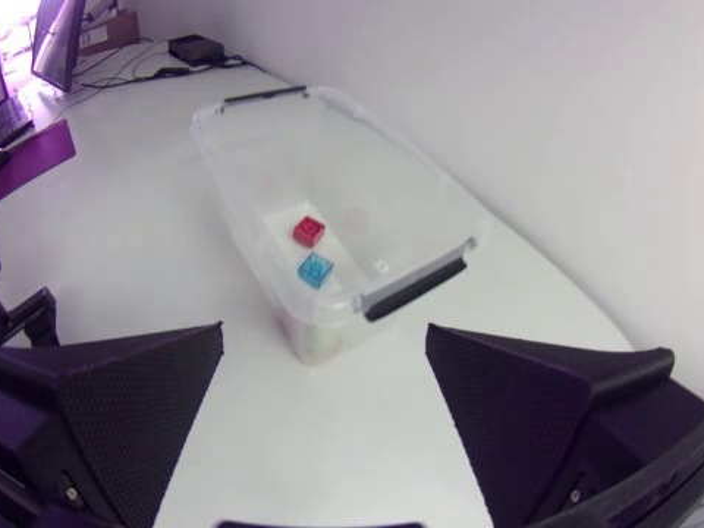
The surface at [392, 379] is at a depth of 0.36 meters.
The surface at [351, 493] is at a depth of 0.27 meters.
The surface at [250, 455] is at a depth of 0.28 meters.
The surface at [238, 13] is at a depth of 0.77 meters.
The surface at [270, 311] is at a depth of 0.38 meters.
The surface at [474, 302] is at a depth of 0.44 meters.
